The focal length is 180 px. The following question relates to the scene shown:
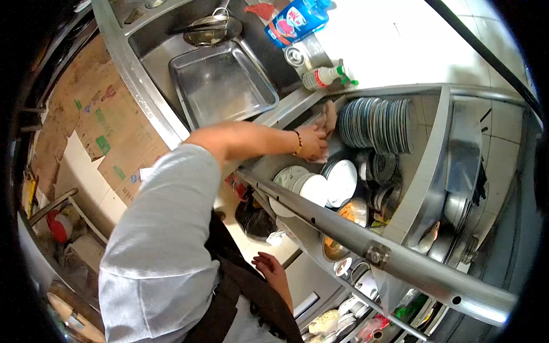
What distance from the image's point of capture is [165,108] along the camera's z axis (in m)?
0.371

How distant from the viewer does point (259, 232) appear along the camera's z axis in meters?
1.057

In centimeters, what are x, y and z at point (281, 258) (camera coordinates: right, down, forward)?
(2.5, 92.9, 175.3)

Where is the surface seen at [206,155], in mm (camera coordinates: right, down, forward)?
(-97, -24, 219)

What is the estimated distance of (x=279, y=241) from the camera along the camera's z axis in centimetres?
102.1

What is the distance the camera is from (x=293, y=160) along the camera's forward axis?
0.555m

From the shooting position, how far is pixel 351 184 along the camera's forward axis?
581 mm

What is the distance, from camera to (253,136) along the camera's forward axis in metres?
0.301

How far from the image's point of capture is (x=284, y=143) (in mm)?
381

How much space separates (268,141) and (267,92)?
30.1 centimetres

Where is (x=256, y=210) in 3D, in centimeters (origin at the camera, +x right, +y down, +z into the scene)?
(-14.7, 23.6, 110.4)

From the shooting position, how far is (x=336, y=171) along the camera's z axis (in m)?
0.550

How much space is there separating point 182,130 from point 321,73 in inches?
17.30

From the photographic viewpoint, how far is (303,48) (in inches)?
20.04
